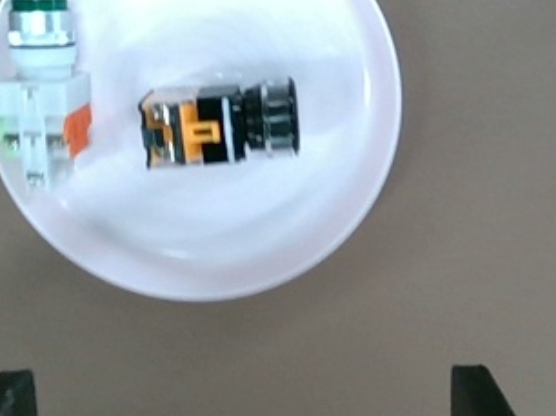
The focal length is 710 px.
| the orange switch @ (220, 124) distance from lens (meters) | 0.292 |
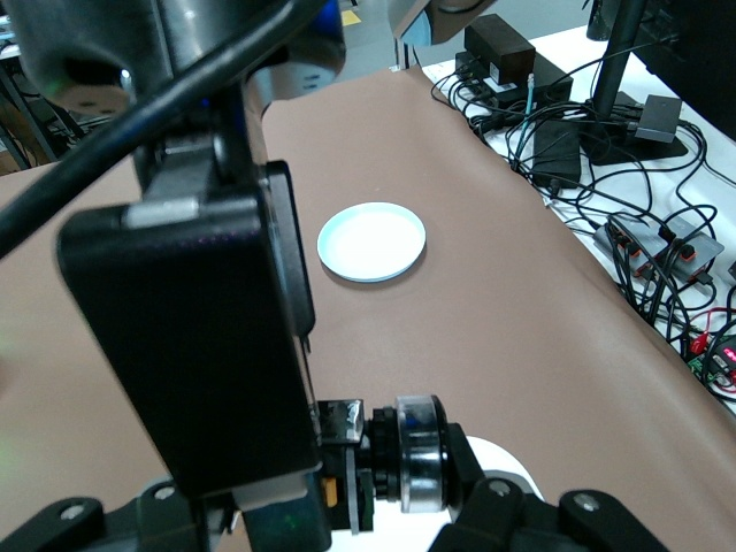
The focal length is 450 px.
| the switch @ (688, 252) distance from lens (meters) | 0.658 |
